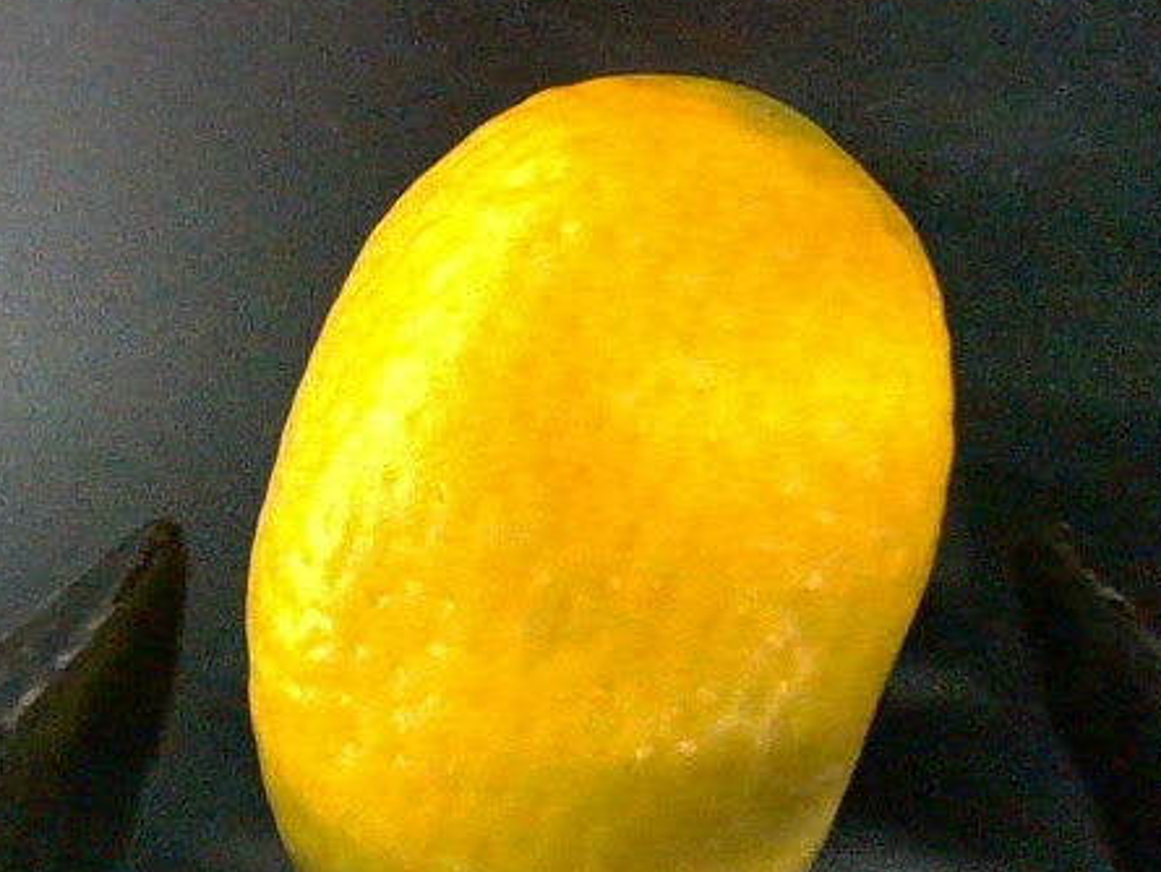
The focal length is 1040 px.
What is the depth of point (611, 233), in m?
0.073
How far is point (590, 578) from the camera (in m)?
0.068
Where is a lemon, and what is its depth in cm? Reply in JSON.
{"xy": [603, 528], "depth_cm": 6.8}
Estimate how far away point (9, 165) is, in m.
0.134
